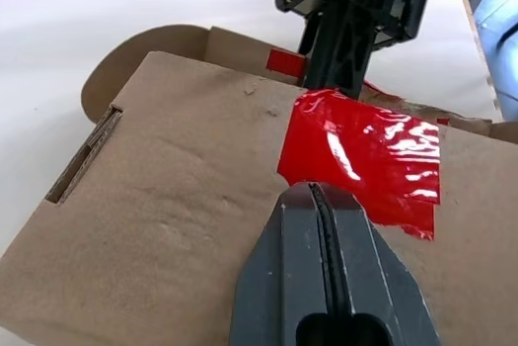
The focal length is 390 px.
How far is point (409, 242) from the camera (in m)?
0.102
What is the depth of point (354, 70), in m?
0.168
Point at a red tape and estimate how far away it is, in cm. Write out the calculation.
Position in the image: (378, 154)
Edges: (287, 133), (438, 184)
Apparent size = sqrt((438 - 287)^2 + (184 - 133)^2) = 159 px
Real size: about 4.6 cm
Distance = focal length * real size / apparent size = 390 * 4.6 / 159 = 11.3 cm
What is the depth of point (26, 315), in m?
0.082
